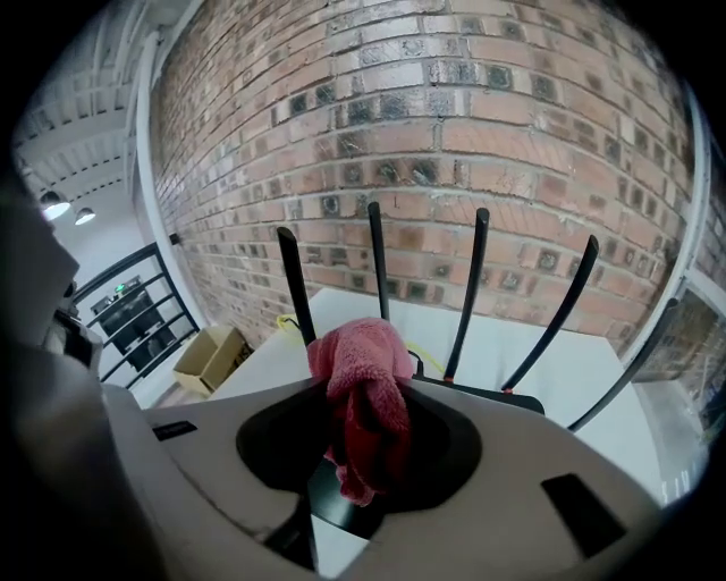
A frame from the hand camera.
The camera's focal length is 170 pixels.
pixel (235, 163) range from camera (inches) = 15.5
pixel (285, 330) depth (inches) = 13.2
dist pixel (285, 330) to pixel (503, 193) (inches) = 19.1
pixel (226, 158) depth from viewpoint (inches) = 15.6
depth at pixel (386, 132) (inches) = 9.6
